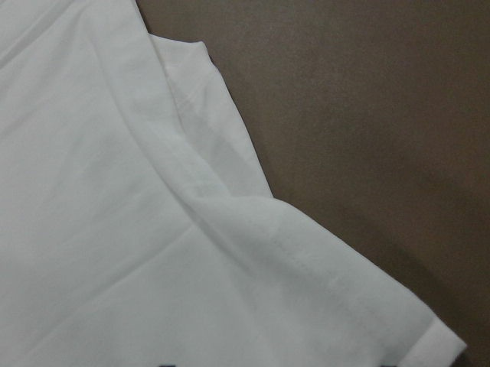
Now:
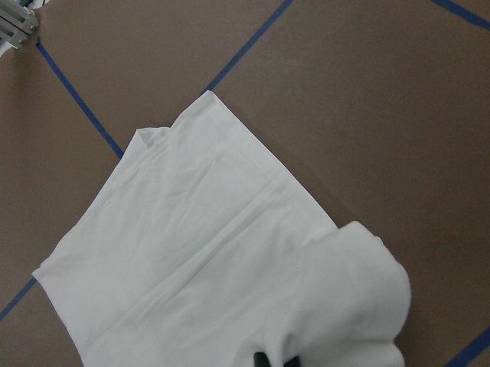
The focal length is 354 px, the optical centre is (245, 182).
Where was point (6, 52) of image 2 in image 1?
out of view
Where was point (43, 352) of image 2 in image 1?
out of view
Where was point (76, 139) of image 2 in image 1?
out of view
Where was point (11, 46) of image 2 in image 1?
out of view
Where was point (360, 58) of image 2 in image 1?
out of view
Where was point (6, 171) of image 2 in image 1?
out of view
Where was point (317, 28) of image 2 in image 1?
out of view
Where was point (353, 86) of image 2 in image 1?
out of view
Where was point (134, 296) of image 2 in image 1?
out of view
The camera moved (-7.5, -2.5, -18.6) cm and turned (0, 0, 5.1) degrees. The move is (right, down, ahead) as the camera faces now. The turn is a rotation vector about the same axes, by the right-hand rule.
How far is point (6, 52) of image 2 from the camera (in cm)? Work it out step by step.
Match in image 1: out of view, so can't triangulate
Estimated depth ≈ 66.3 cm
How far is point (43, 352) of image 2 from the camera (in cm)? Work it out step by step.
Match in image 1: out of view, so can't triangulate
Estimated depth ≈ 47.1 cm
